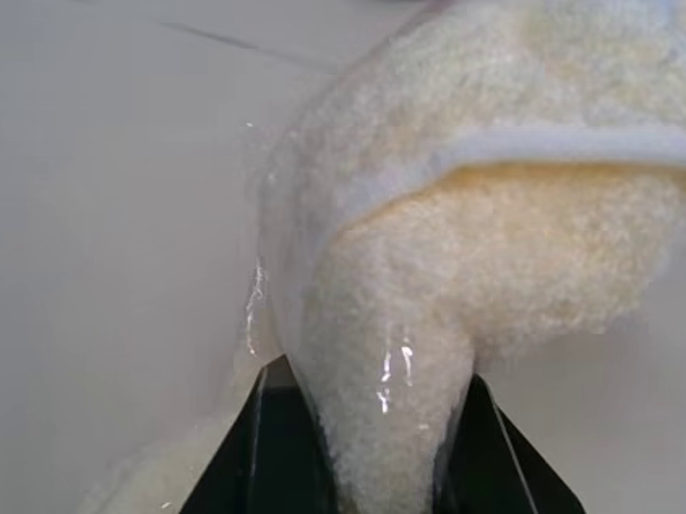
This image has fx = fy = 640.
Distance of point x=432, y=472 from the lens (mm)? Answer: Point x=432, y=472 appears at a camera distance of 59 mm.
Distance of point x=555, y=125 from the lens (mm)? Answer: Point x=555, y=125 appears at a camera distance of 75 mm.
Distance of point x=587, y=261 from the lens (mm)? Answer: Point x=587, y=261 appears at a camera distance of 71 mm.
Distance of point x=608, y=115 from the lens (mm)? Answer: Point x=608, y=115 appears at a camera distance of 77 mm.
